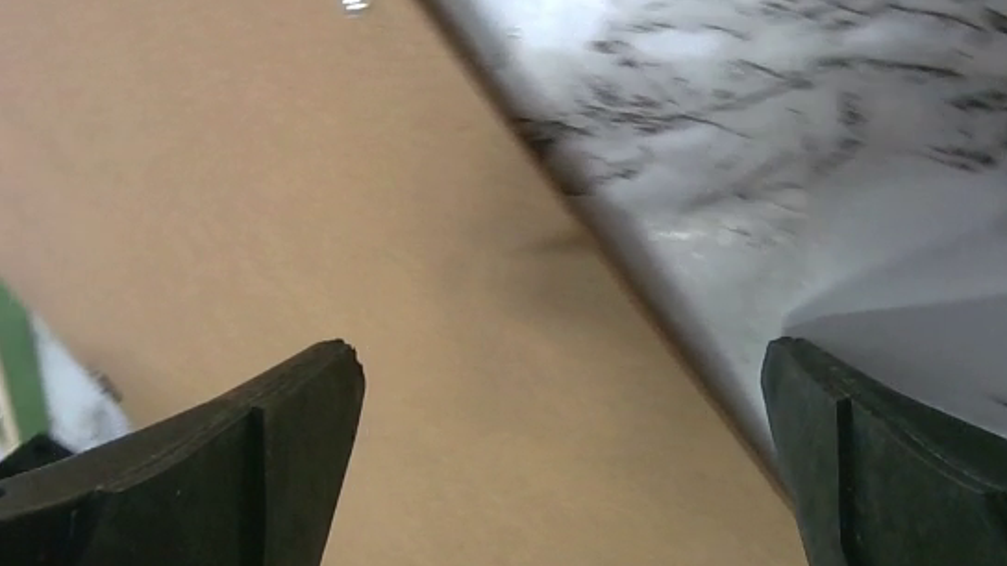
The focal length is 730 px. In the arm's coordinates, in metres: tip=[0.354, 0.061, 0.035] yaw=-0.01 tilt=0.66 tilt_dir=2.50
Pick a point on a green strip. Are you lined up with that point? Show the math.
Green strip: pixel (15, 326)
Spot straight below the gripper: (613, 302)
Gap right in the image ~ -0.390 m
Gap up in the image ~ -0.140 m
Image right, in the arm's axes = (cos(yaw), sin(yaw)) = (cos(-0.01), sin(-0.01)) = (1.000, -0.010)
Image up, in the arm's axes = (-sin(yaw), cos(yaw)) = (0.010, 1.000)
Move = gap right * image right + gap up * image up = -0.390 * (1.000, -0.010) + (-0.140) * (0.010, 1.000) = (-0.391, -0.136) m
Target = tip + move = (0.354, 0.061) + (-0.391, -0.136) = (-0.037, -0.075) m
Length of the move = sqrt((-0.391)**2 + (-0.136)**2) = 0.414 m
Lined up (within 0.02 m)? 0.414 >= 0.02, so no
